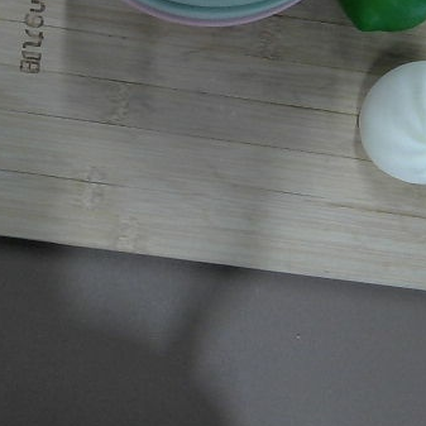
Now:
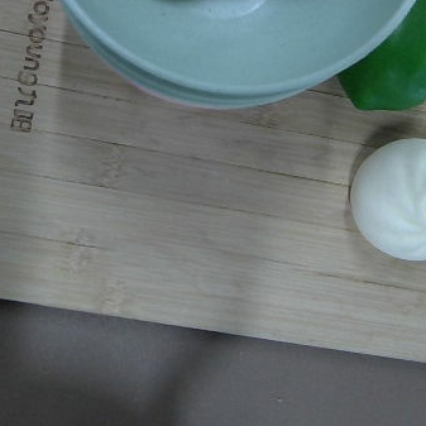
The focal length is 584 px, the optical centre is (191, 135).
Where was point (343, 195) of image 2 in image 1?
[352, 124]
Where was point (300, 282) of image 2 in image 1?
[312, 213]
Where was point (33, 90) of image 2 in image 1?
[40, 31]
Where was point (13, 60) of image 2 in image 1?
[19, 3]
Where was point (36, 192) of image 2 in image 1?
[47, 132]
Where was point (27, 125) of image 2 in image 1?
[35, 66]
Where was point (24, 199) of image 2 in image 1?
[36, 138]
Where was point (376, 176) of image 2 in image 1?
[382, 98]
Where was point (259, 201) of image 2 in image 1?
[267, 133]
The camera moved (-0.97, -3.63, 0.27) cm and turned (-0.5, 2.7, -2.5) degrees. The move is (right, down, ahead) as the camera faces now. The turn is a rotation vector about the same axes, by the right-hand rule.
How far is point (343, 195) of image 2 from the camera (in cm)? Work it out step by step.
Same point in image 1: (352, 124)
Lens distortion: small
With the camera's turn undone = (352, 124) rotated by (0.5, -2.7, 2.5) degrees = (323, 125)
Disparity in y = 125 - 195 = -70 px
Pixels from centre = 125 - 135 = -10 px
Depth = (focal length * move down - pixels from centre * move ahead) / disparity = (584 * (-3.63) - (-10) * 0.27) / (-70) = (-2119.92 - (-2.7)) / (-70) = -2117.22 / (-70) = 30.2 cm
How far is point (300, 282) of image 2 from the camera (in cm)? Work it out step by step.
Same point in image 1: (312, 213)
Lens distortion: small
With the camera's turn undone = (312, 213) rotated by (0.5, -2.7, 2.5) degrees = (280, 212)
Disparity in y = 212 - 282 = -70 px
Pixels from centre = 212 - 135 = 77 px
Depth = (focal length * move down - pixels from centre * move ahead) / disparity = (584 * (-3.63) - 77 * 0.27) / (-70) = (-2119.92 - 20.79) / (-70) = -2140.71 / (-70) = 30.6 cm
